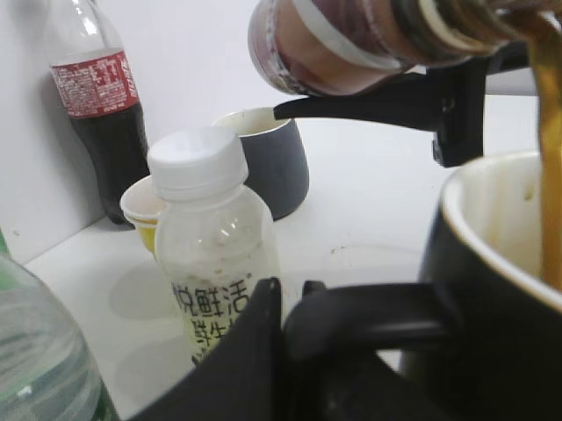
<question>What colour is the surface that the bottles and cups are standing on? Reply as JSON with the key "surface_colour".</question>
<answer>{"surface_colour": "white"}</answer>
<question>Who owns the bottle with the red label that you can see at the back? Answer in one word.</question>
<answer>Unknown</answer>
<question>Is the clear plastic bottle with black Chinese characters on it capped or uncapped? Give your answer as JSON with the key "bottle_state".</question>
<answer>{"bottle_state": "capped"}</answer>
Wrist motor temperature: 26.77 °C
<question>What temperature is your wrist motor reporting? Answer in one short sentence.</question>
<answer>My wrist motor is reporting 26.77 °C.</answer>
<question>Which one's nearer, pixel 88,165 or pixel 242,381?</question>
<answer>pixel 242,381</answer>
